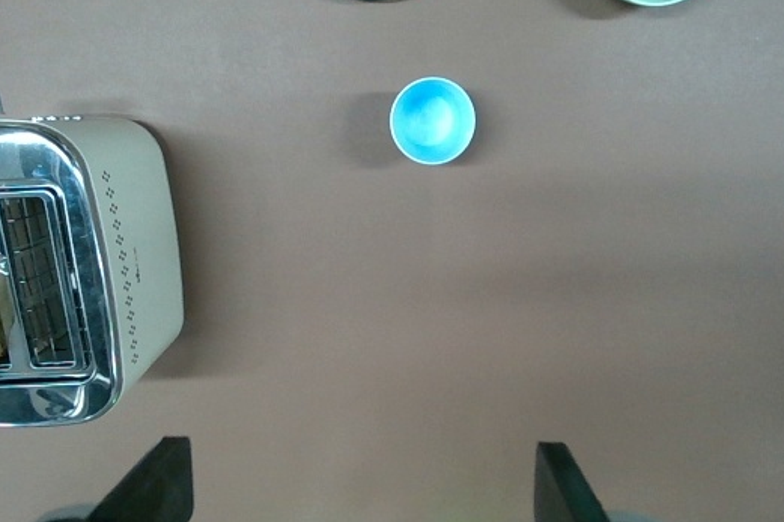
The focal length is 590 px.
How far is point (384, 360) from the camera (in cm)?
66.8
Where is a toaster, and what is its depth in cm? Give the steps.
Location: (63, 194)
Edges: (36, 118), (63, 422)
Span in pixels = sqrt((63 - 36)^2 + (422 - 118)^2) = 305 px
Real span: about 24.8 cm
Distance from the camera = focal length * real span / span in pixels = 590 * 24.8 / 305 = 48.0 cm
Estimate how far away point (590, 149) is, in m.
0.616
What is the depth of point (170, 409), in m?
0.677
